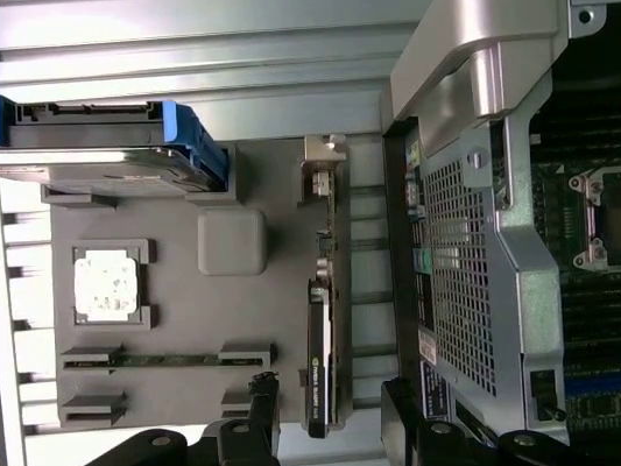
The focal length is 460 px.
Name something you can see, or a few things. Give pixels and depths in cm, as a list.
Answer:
- gpu (320, 355): 26.1 cm

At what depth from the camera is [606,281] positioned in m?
0.326

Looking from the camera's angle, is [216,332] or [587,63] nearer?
[587,63]

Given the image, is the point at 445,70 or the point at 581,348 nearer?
the point at 445,70

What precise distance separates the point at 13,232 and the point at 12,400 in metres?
0.128

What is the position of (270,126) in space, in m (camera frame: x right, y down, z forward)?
(-0.029, -0.079, 0.344)

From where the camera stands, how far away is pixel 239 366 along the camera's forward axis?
0.311 m

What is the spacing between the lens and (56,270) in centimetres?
32.9

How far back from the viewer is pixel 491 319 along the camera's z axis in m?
0.202

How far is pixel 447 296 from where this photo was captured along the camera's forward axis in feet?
0.860

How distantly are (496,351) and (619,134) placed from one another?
0.738 ft

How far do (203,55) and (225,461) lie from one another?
31.7 centimetres

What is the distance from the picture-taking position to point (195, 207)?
33.6 centimetres

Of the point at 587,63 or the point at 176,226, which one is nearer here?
the point at 587,63

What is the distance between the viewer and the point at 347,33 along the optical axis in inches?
13.58

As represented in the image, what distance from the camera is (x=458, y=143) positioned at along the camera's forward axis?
228mm

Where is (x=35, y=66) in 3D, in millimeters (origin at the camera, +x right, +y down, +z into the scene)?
(-206, -124, 344)
